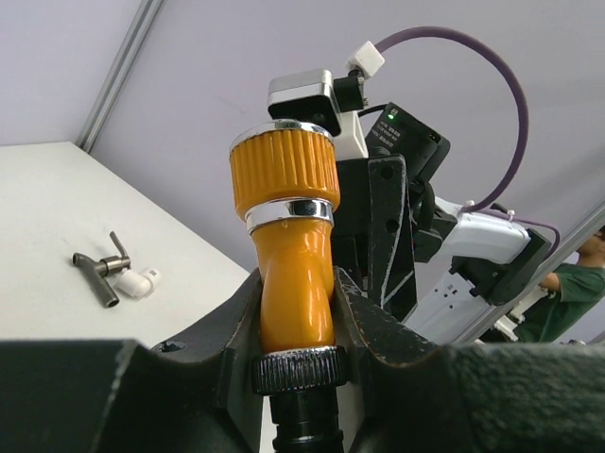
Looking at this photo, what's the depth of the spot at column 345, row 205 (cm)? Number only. 24
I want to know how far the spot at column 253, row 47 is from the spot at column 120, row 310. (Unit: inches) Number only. 23
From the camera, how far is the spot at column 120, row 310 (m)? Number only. 0.56
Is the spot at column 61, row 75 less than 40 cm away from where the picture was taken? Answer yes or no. no
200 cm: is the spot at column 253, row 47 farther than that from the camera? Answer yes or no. no
